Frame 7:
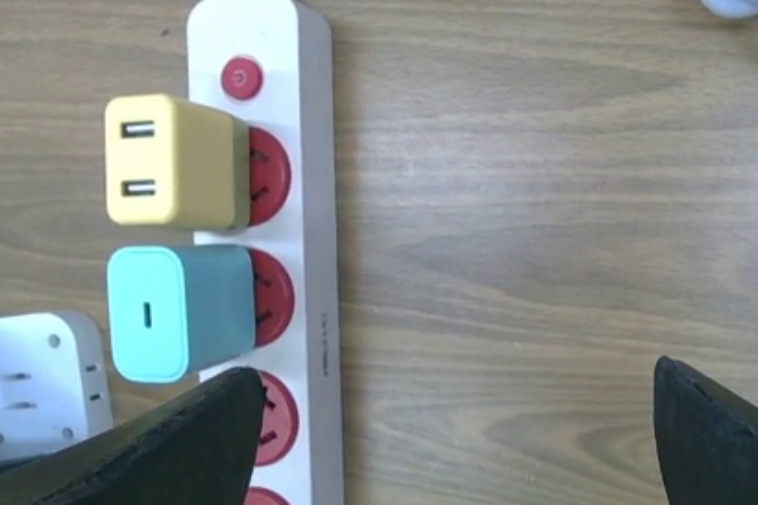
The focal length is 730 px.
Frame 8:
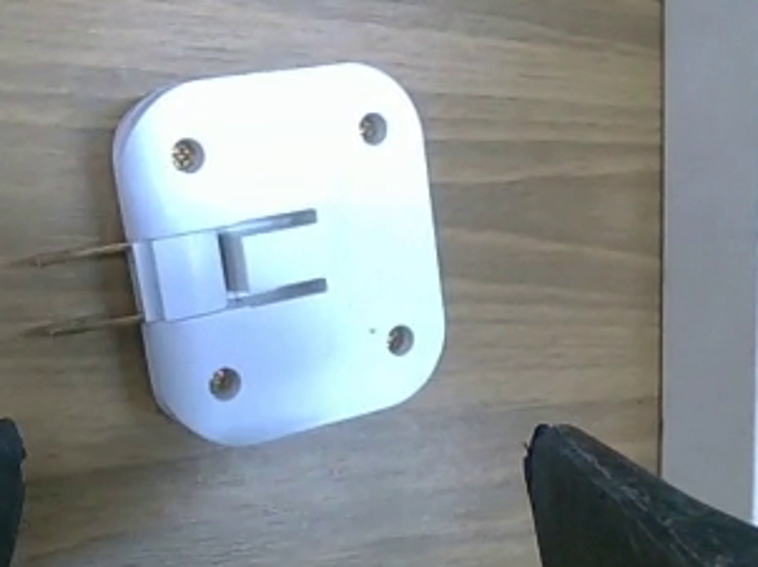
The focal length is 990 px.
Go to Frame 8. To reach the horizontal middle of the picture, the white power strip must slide left.
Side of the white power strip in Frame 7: left.
